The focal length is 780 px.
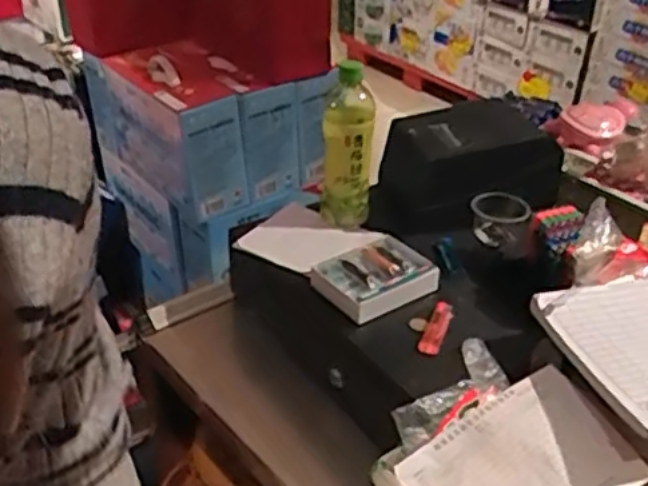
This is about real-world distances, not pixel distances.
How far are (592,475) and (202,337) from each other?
0.53m

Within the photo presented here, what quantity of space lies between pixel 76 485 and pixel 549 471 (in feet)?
1.47

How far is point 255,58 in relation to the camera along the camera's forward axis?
1.37m

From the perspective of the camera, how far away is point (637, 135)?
1099 millimetres

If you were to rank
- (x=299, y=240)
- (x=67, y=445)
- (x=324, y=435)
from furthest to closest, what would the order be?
(x=299, y=240), (x=324, y=435), (x=67, y=445)

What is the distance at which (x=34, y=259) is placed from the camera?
0.839ft

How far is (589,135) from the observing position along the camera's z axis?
1.23m

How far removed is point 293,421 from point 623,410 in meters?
0.41

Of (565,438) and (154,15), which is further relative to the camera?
(154,15)

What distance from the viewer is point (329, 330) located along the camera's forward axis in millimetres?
896

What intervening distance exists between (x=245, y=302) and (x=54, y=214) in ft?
2.61

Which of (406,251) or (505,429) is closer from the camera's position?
(505,429)

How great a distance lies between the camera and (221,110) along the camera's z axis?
1322mm

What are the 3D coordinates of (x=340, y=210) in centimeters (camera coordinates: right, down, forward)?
(2.1, -4.3, 103.0)

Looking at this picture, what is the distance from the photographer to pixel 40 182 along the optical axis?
0.26 m

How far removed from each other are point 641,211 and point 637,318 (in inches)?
11.82

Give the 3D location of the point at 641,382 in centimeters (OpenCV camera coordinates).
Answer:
(29.8, 13.1, 73.7)

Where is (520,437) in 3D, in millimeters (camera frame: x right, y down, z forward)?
(184, 182, 735)

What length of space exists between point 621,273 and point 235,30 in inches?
31.96

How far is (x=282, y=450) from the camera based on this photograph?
34.41 inches

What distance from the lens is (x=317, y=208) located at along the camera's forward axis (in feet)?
3.54

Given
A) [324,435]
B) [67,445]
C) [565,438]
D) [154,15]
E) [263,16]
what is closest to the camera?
[67,445]
